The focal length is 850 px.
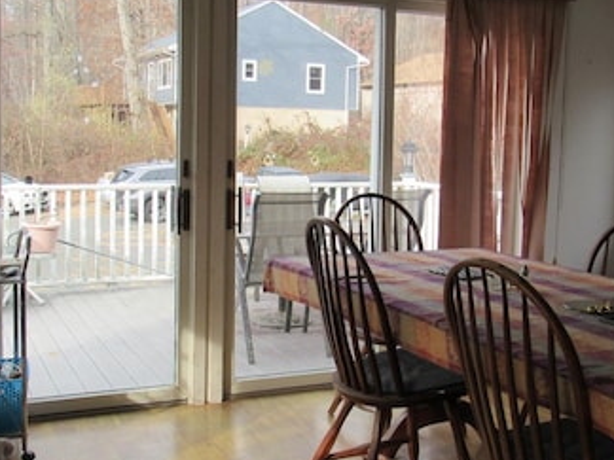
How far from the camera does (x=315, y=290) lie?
301cm

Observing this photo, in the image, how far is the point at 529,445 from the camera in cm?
220

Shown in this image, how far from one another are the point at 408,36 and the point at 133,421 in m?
2.17

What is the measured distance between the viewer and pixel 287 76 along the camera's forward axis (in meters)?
3.84

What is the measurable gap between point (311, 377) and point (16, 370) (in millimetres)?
1428

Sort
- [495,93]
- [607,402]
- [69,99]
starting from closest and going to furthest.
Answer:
1. [607,402]
2. [69,99]
3. [495,93]

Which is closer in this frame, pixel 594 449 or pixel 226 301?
pixel 594 449

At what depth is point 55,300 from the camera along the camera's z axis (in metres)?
3.66

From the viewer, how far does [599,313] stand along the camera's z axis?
2.42 metres

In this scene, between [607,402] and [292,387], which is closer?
[607,402]

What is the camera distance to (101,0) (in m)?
3.49

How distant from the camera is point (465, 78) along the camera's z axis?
13.2 ft

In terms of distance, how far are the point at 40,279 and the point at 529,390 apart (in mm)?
2349

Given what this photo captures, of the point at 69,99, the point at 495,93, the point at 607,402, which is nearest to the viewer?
the point at 607,402

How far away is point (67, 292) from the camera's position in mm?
3672

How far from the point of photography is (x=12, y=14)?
334 centimetres

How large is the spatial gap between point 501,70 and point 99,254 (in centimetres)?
210

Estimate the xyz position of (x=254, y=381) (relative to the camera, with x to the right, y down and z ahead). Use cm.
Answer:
(-24, 69, 389)

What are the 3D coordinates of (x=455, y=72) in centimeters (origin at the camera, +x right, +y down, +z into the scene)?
(71, -75, 401)

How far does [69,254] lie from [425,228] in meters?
1.74

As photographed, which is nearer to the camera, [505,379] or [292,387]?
[505,379]

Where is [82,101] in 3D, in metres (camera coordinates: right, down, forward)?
(-0.93, -0.54, 3.50)

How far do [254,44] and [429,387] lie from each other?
179 centimetres
